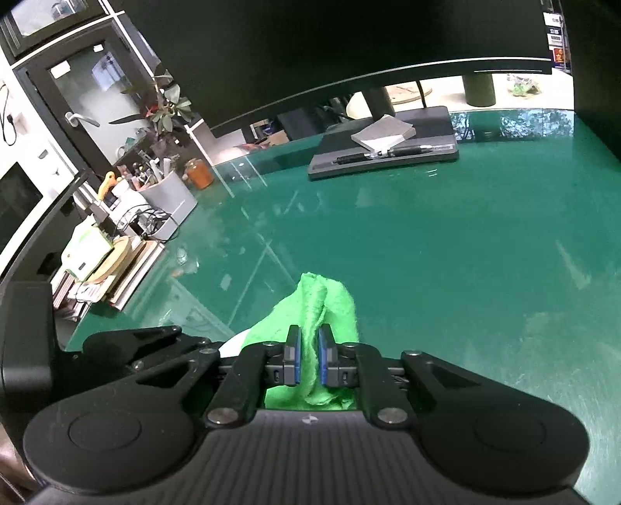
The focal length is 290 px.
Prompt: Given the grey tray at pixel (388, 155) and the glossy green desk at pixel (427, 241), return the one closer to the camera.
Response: The glossy green desk is closer.

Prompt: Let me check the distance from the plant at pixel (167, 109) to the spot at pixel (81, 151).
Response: approx 57.1 cm

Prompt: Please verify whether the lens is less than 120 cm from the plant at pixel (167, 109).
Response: Yes

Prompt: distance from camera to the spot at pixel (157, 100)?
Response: Around 55.1 cm.

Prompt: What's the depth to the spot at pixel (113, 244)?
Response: It's roughly 46.2 cm from the lens.

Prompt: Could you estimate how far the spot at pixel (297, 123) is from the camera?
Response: Roughly 177.9 cm from the viewpoint.

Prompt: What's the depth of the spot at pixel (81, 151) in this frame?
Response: About 75.9 cm.

